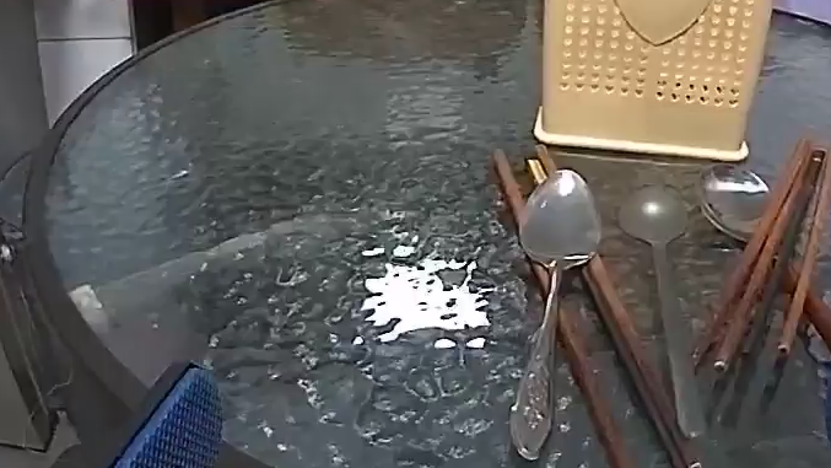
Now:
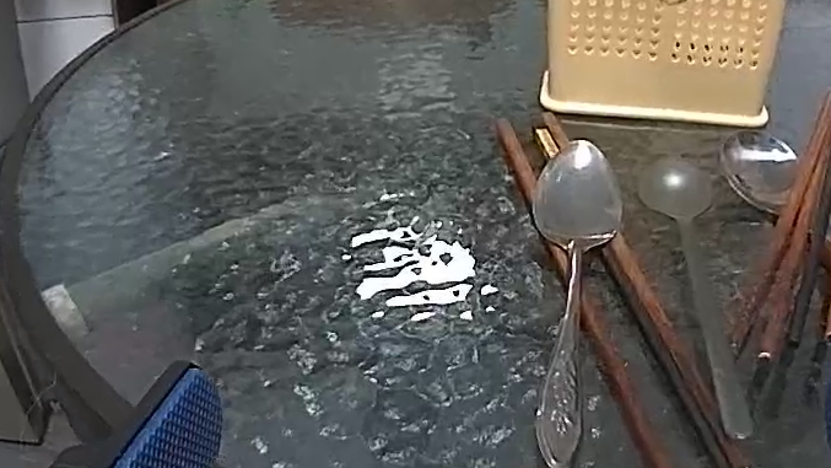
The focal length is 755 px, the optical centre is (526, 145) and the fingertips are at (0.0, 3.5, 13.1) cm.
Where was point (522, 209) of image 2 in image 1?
[510, 231]
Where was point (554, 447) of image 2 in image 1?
[526, 439]
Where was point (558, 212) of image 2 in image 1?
[542, 235]
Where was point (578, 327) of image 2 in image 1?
[554, 337]
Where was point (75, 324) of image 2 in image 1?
[101, 322]
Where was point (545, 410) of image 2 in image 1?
[519, 407]
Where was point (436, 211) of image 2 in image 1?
[433, 231]
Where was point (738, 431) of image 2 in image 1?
[692, 431]
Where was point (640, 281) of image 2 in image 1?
[614, 298]
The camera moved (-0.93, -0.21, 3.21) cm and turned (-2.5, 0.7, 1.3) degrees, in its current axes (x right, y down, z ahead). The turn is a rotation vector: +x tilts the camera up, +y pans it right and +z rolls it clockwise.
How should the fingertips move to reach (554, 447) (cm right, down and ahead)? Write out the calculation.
Match in image 1: (526, 439)
Lens distortion: large, but it mostly cancels out here
Corrected for the turn = (526, 439) rotated by (2.5, -0.7, -1.3) degrees = (523, 402)
Parallax in y = 402 − 447 = -45 px
Pixels from centre = 402 − 145 = 257 px
Depth = (focal length × move down − pixels from centre × move ahead) ÷ parallax = (755 × (-0.21) − 257 × 3.21) ÷ (-45) = (-158.55 − 824.97) ÷ (-45) = -983.52 ÷ (-45) = 21.9 cm
Right of the camera ≈ 0.8 cm
Down from the camera ≈ 9.3 cm
From the fingertips = (right, down, depth) − fingertips = (0.8, 9.3, 21.9) − (0.0, 3.5, 13.1) = (0.8, 5.8, 8.8) cm
Between the fingers? no
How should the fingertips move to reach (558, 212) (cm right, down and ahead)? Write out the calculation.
Match in image 1: (542, 235)
Lens distortion: small
Corrected for the turn = (542, 235) rotated by (2.5, -0.7, -1.3) degrees = (534, 201)
Parallax in x = 534 − 558 = -24 px
Pixels from centre = 534 − 526 = 8 px
Depth = (focal length × move right − pixels from centre × move ahead) ÷ parallax = (755 × (-0.93) − 8 × 3.21) ÷ (-24) = (-702.15 − 25.68) ÷ (-24) = -727.83 ÷ (-24) = 30.3 cm
Right of the camera = (x − centre x) × depth ÷ focal length = (558 − 526) × 30.3 ÷ 755 = 1.3 cm
Down from the camera = (y − centre y) × depth ÷ focal length = (212 − 145) × 30.3 ÷ 755 = 2.7 cm
From the fingertips = (right, down, depth) − fingertips = (1.3, 2.7, 30.3) − (0.0, 3.5, 13.1) = (1.3, -0.8, 17.2) cm
Between the fingers? no
